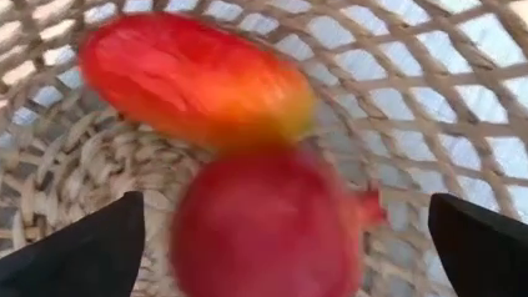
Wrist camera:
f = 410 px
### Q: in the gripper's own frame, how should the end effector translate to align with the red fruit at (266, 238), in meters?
0.01 m left; 0.04 m down.

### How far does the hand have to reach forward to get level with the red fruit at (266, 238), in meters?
0.04 m.

